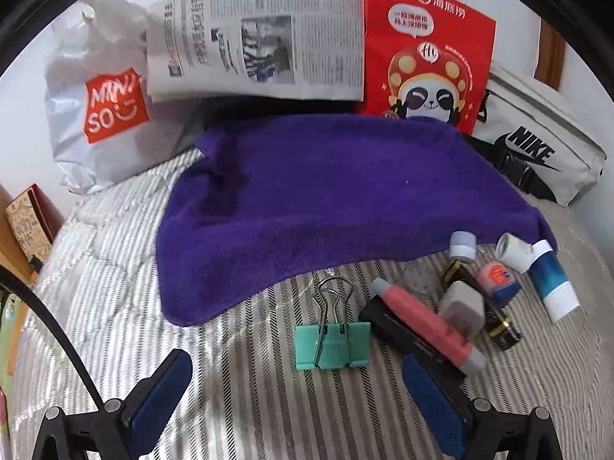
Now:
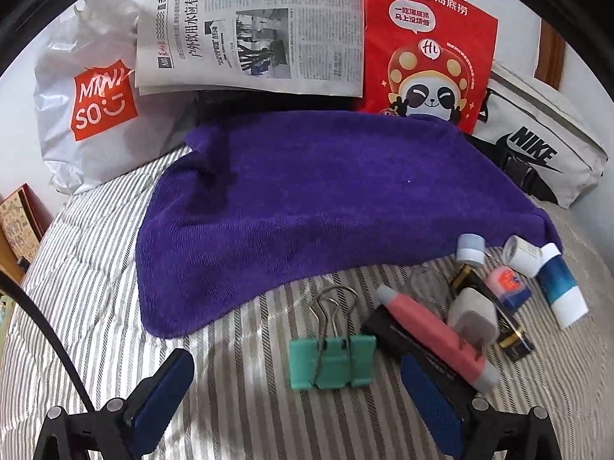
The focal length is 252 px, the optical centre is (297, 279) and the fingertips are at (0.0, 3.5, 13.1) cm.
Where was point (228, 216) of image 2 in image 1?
[238, 216]
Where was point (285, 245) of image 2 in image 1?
[291, 242]
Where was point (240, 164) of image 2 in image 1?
[249, 168]
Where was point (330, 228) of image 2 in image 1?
[330, 227]
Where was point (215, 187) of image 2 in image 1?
[223, 191]
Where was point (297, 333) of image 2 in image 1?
[301, 320]
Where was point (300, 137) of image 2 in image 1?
[303, 141]
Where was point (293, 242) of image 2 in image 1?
[298, 240]
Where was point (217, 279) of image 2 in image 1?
[229, 273]
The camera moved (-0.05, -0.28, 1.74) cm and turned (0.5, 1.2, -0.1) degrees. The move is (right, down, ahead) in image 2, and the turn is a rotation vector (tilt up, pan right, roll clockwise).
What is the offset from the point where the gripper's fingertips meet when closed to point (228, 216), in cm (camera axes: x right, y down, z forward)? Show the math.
Same point in image 1: (238, 216)
Lens distortion: small
Without the rotation = (238, 216) rotated by (-0.5, -1.2, 0.1) degrees = (233, 218)
Parallax in x = 233 - 228 = 5 px, too small to triangulate
Depth by eye ≈ 18.1 cm
Right of the camera ≈ -5.2 cm
Down from the camera ≈ -4.8 cm
Offset = (right, down, depth) - fingertips = (-5.2, -4.8, 18.1) - (0.0, 3.5, 13.1) = (-5.2, -8.3, 5.0) cm
If I closed now, would that point be between the fingertips? no
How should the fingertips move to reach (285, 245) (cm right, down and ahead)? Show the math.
Same point in image 1: (291, 242)
Lens distortion: small
Without the rotation = (291, 242) rotated by (-0.5, -1.2, 0.1) degrees = (286, 244)
Parallax in x = 286 - 285 = 1 px, too small to triangulate
Depth by eye ≈ 13.9 cm
Right of the camera = (x - centre x) × depth / focal length = (285 - 297) × 13.9 / 252 = -0.7 cm
Down from the camera = (y - centre y) × depth / focal length = (245 - 279) × 13.9 / 252 = -1.9 cm
Offset = (right, down, depth) - fingertips = (-0.7, -1.9, 13.9) - (0.0, 3.5, 13.1) = (-0.7, -5.4, 0.8) cm
If I closed now, would that point be between the fingertips? no
